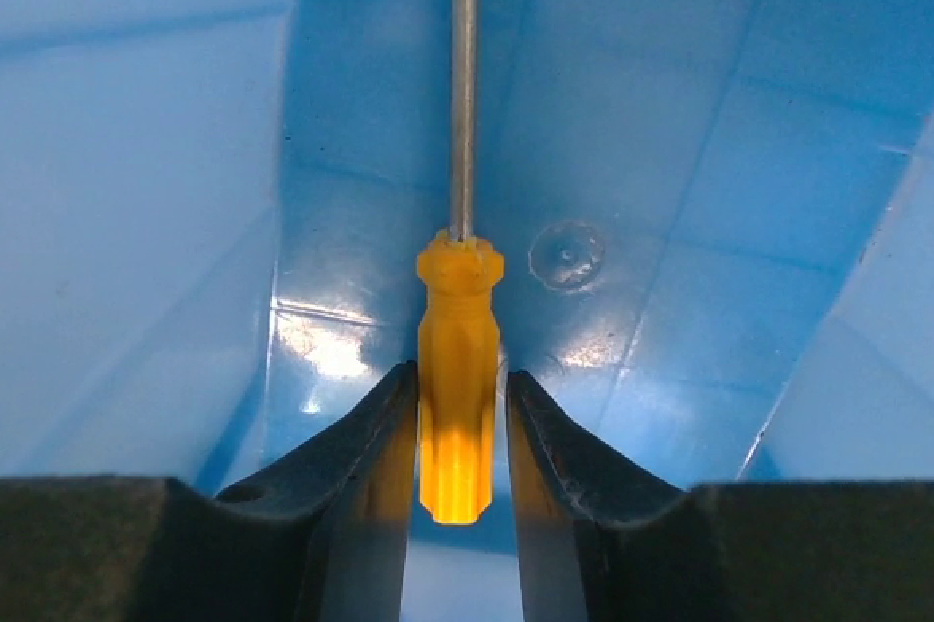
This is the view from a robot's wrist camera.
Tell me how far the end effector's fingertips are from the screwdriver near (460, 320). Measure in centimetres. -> 2.5
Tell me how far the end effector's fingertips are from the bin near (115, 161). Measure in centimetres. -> 8.9
